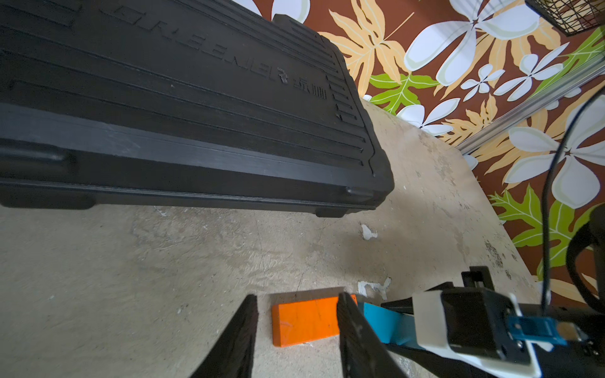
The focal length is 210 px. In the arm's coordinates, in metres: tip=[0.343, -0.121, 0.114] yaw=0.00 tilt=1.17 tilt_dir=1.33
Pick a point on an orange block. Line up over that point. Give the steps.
Orange block: at (305, 322)
Where the gripper would land: (236, 326)
Offset right in the picture ≈ 0.055 m
Offset up in the picture ≈ 0.004 m
Picture right, in the arm's axes = (cos(yaw), sin(yaw)) = (cos(0.00), sin(0.00)) = (1.000, 0.000)
Picture up, in the arm's axes = (-sin(yaw), cos(yaw)) = (0.000, 1.000)
Move = offset right · picture right + offset up · picture up = 0.055 · (1.000, 0.000) + 0.004 · (0.000, 1.000) = (0.055, 0.004) m
Target = tip + move = (0.343, -0.121) + (0.055, 0.004) = (0.398, -0.117) m
Length of the move = √(0.055² + 0.004²) = 0.055 m
Lined up to begin with (within 0.02 m)? 0.055 ≥ 0.02, so no
